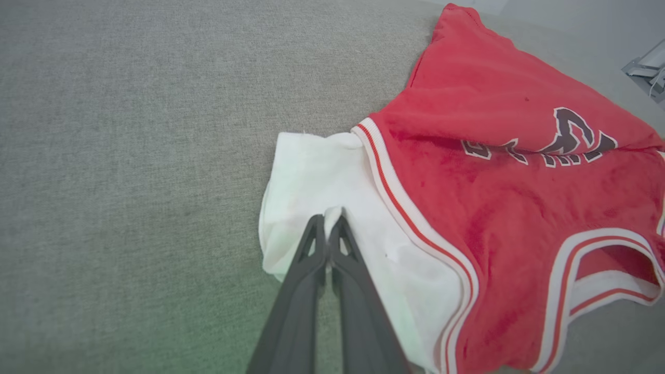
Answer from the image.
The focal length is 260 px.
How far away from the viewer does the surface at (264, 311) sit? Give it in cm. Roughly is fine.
Approx. 12 cm
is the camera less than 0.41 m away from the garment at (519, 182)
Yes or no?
Yes
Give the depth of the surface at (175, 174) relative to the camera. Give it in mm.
Approx. 138 mm
